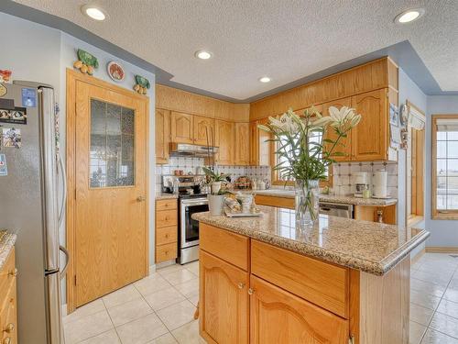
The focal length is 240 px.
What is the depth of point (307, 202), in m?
1.343
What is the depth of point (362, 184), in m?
2.977
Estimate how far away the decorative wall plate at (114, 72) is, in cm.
255.9
